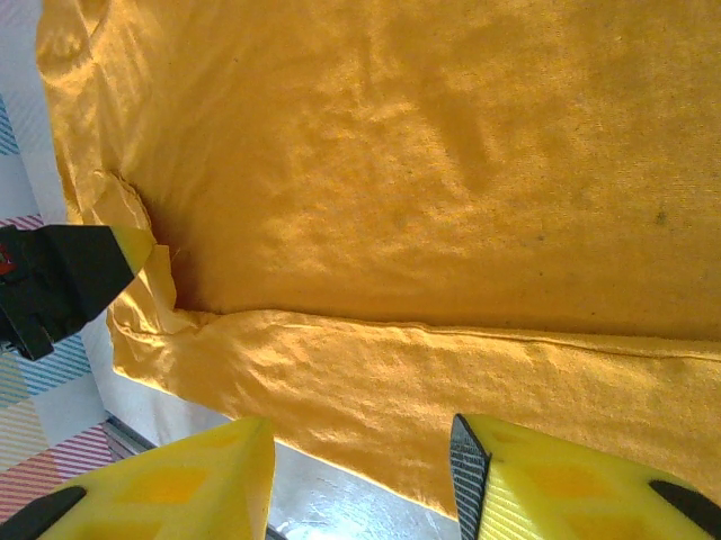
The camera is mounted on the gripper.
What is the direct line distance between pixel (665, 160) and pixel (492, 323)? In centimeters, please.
~9 cm
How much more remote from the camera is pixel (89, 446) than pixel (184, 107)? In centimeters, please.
~42 cm
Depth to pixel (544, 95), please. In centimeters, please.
~15 cm
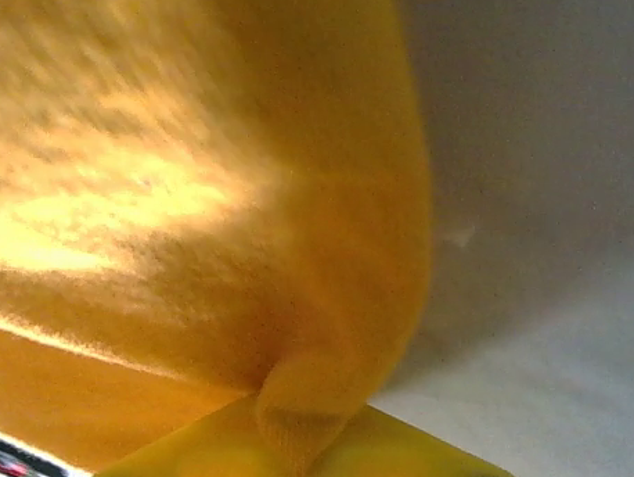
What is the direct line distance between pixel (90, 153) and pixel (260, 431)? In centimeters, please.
~4 cm
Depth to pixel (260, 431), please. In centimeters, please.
~8 cm
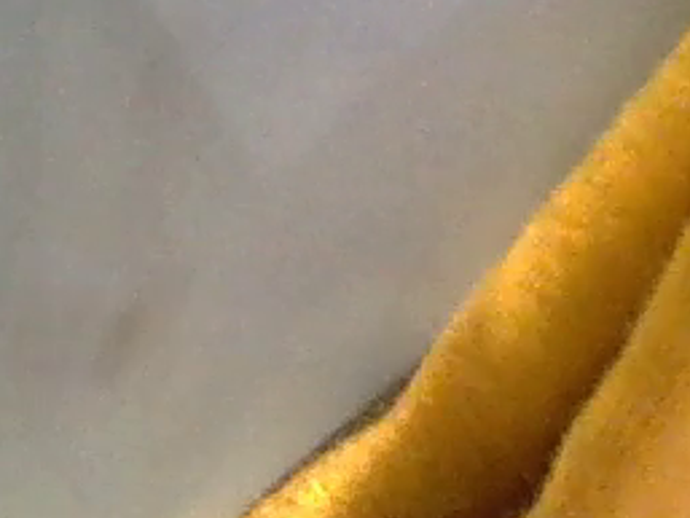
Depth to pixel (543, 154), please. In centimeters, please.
~7 cm
